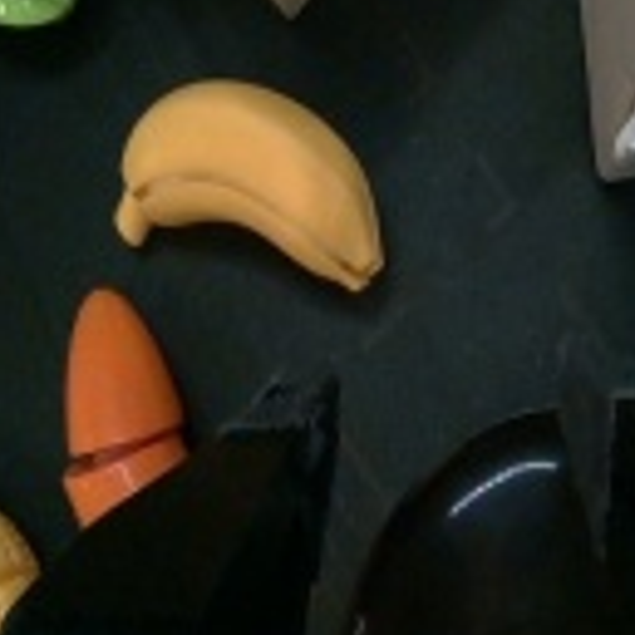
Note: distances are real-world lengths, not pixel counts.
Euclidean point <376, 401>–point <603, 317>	2.8 in
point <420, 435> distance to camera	9.2 in
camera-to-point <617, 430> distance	4.4 in
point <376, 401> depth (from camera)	9.4 in
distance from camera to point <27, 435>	10.7 in
